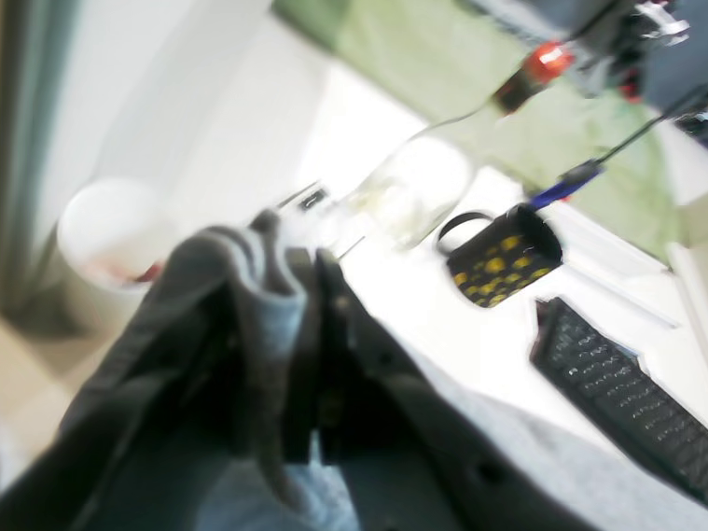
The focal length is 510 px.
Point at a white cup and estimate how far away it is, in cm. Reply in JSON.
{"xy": [119, 233], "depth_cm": 36.1}
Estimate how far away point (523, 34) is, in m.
1.002
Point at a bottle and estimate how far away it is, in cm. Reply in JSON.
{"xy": [406, 196], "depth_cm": 54.7}
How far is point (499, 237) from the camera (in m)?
0.524
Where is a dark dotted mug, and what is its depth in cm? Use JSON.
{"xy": [509, 254], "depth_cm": 52.3}
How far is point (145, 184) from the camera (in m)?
0.467
